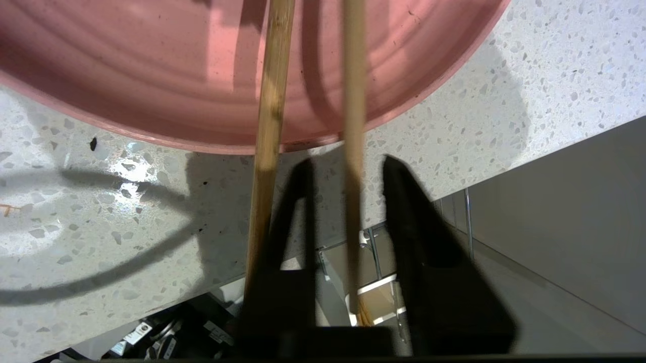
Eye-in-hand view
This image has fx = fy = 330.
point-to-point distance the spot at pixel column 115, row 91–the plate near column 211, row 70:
30 mm
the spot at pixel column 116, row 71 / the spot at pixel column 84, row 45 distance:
11 mm
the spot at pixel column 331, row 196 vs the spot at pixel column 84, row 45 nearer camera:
the spot at pixel column 84, row 45
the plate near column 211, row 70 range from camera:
114 mm
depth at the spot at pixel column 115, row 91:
102 mm
